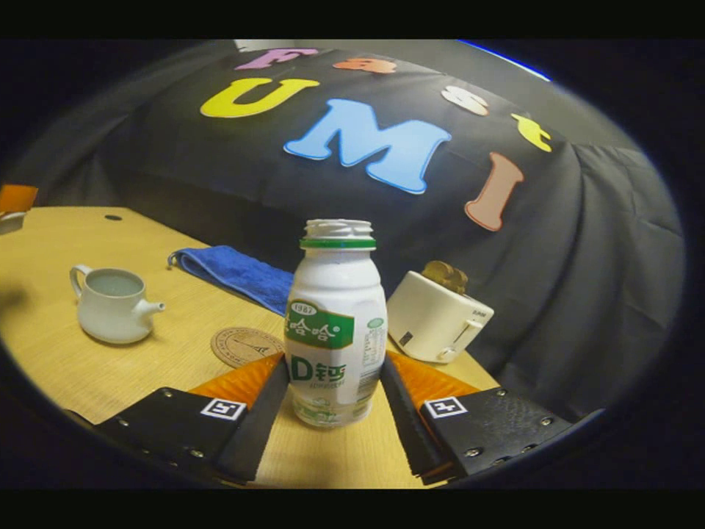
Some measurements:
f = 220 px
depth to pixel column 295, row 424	0.140m
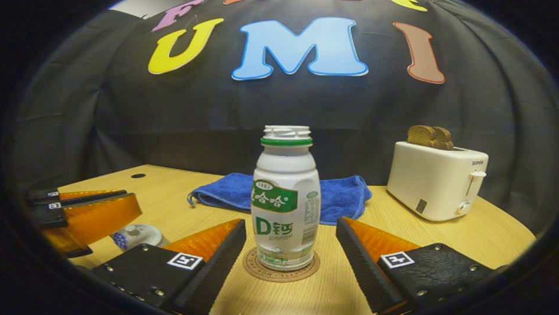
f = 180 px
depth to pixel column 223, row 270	0.081m
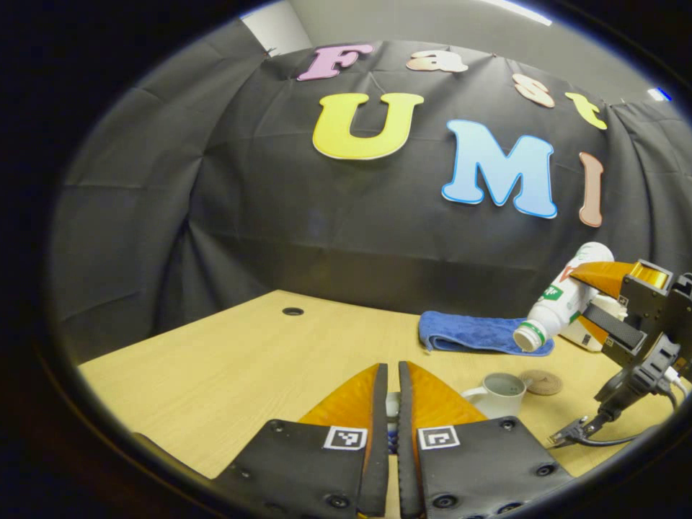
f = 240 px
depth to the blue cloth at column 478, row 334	0.441m
